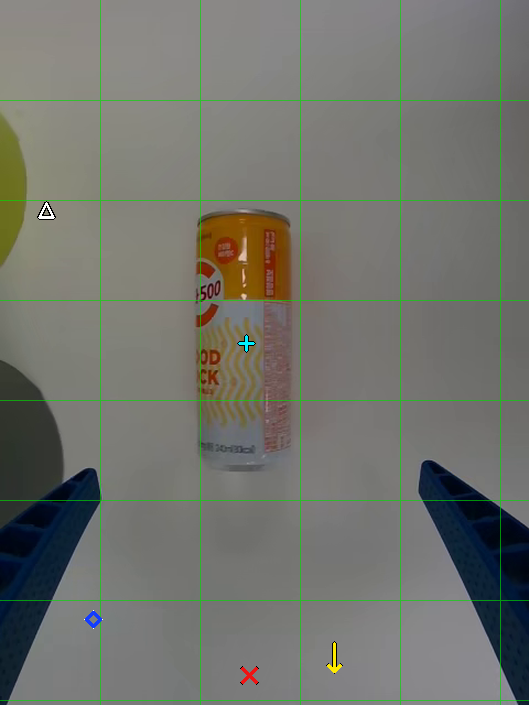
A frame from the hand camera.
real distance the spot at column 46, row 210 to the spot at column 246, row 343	0.195 metres
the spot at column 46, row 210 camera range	0.306 metres
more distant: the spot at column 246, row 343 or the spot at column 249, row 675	the spot at column 249, row 675
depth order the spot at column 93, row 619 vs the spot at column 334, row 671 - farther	the spot at column 93, row 619
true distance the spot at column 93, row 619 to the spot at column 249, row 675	0.117 metres
